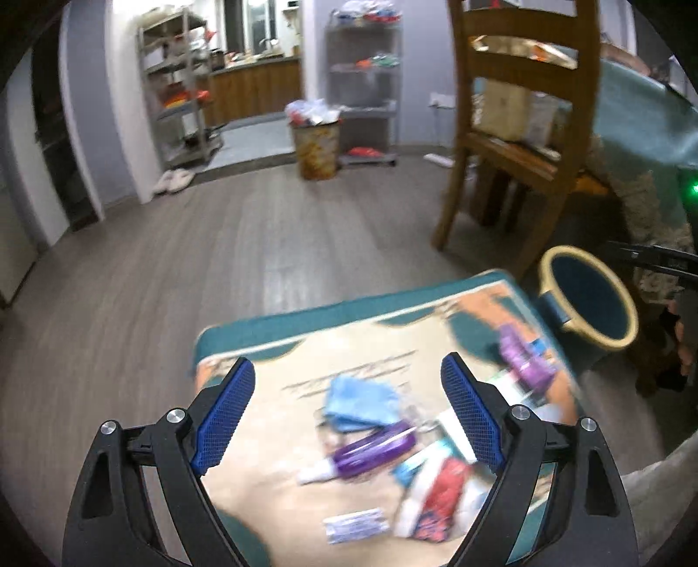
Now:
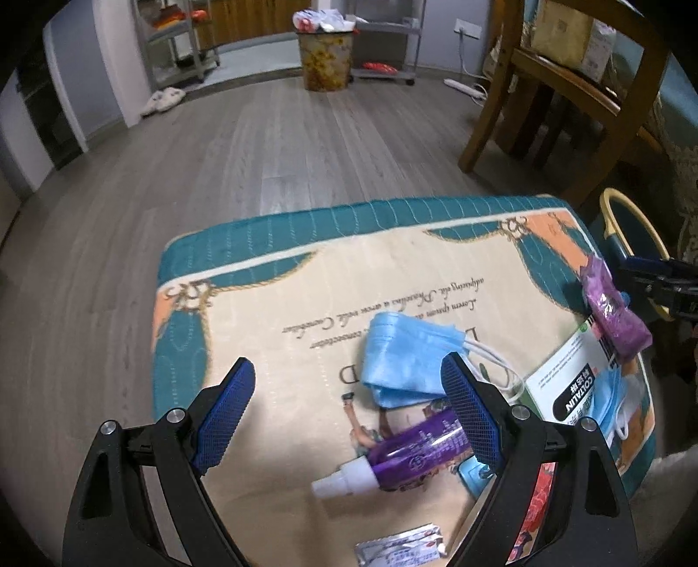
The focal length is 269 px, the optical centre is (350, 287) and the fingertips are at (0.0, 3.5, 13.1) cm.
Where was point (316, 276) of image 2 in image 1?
[302, 356]
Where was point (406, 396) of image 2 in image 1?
[352, 423]
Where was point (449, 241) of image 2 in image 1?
[394, 326]
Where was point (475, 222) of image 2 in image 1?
[415, 310]
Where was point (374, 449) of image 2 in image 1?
[333, 452]
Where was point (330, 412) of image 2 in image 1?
[308, 435]
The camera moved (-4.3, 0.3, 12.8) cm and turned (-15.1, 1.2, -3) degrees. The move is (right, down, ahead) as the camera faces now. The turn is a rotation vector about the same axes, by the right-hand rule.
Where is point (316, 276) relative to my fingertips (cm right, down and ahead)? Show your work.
Match in image 1: (302, 356)
Lens distortion: too large to triangulate
Estimated depth ≈ 20.8 cm
Right of the camera = (x - centre x) · depth / focal length = (316 - 350) · 20.8 / 269 = -2.6 cm
Down from the camera = (y - centre y) · depth / focal length = (276 - 287) · 20.8 / 269 = -0.9 cm
From the fingertips = (right, down, depth) - fingertips = (-2.6, -0.9, 20.8) - (0.0, 3.5, 13.1) = (-2.6, -4.4, 7.7) cm
Between the fingers? no
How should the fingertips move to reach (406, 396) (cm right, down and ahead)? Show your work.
Match in image 1: (352, 423)
Lens distortion: too large to triangulate
Estimated depth ≈ 15.4 cm
Right of the camera ≈ 3.5 cm
Down from the camera ≈ 6.7 cm
From the fingertips = (right, down, depth) - fingertips = (3.5, 6.7, 15.4) - (0.0, 3.5, 13.1) = (3.5, 3.2, 2.3) cm
Between the fingers? no
